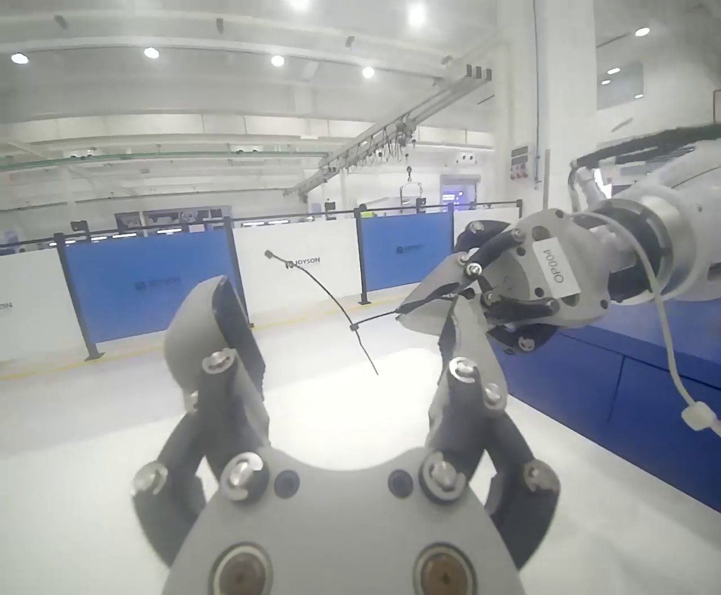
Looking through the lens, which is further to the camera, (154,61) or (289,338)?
(154,61)

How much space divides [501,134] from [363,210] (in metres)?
2.590

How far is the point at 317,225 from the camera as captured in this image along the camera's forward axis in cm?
309.0

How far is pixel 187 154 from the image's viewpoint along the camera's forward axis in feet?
14.846

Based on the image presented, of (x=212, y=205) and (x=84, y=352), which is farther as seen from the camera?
(x=212, y=205)

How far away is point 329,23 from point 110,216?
4.439 metres

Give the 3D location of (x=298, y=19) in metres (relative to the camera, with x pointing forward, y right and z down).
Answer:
(3.424, -0.711, -3.782)

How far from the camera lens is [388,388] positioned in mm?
544

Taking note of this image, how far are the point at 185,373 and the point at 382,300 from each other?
3489 mm

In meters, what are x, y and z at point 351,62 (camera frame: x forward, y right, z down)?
(3.885, 0.020, -3.524)

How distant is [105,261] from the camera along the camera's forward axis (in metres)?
2.396

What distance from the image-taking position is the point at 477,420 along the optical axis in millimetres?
75

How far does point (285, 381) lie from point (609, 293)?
193.7 centimetres

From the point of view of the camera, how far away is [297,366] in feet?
6.848

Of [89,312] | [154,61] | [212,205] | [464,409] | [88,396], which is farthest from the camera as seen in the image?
[212,205]

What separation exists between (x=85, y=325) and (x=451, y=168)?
5.930 metres

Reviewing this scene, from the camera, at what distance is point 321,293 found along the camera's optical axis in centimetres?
332.5

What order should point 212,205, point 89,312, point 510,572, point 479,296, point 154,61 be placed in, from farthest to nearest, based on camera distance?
point 212,205 > point 154,61 > point 89,312 > point 479,296 > point 510,572

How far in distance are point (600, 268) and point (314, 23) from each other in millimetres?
5106

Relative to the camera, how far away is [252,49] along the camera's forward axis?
3.394 m

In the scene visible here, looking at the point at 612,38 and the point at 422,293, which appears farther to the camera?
the point at 612,38

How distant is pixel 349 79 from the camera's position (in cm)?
445.0

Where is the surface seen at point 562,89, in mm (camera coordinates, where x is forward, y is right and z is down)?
(3101, 2649, -2590)
